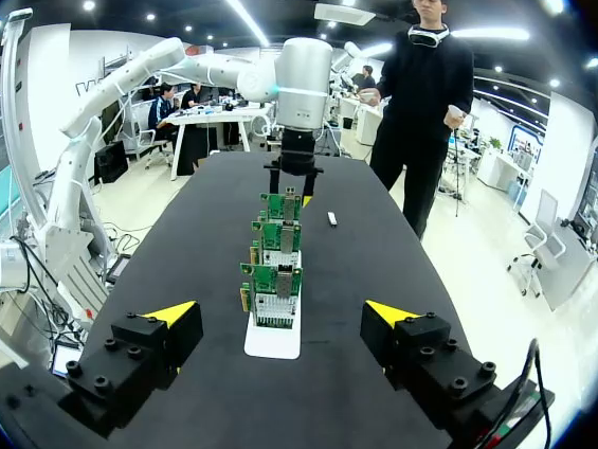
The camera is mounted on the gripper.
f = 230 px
Q1. The spot at (118, 142) vs the spot at (394, 52): how much deeper into the scene is the first in inches?
A1. 61.3 inches

Q2. distance camera the stand at (272, 341)
Report lengths in inches.
A2. 11.6 inches

Q3. Which is further off, the spot at (338, 413) or the spot at (218, 333)?
A3. the spot at (218, 333)

